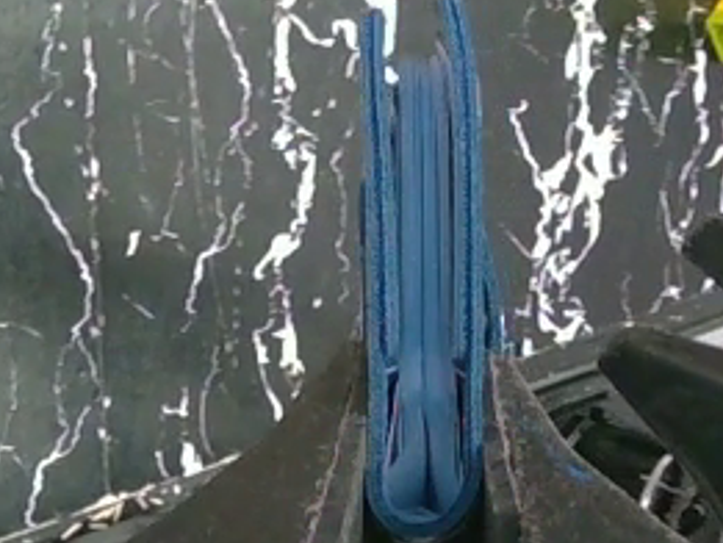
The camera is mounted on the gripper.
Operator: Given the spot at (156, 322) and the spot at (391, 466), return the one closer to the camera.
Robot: The spot at (391, 466)
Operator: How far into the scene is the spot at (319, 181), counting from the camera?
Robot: 419 millimetres
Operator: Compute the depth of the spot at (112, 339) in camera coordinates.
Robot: 373 millimetres
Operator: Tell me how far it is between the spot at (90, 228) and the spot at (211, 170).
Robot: 49 millimetres
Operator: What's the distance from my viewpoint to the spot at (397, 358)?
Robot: 116 millimetres
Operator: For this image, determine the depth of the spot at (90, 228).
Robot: 359 millimetres
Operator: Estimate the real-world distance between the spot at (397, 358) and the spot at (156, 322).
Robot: 277 millimetres
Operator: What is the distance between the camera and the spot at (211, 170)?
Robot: 385 millimetres
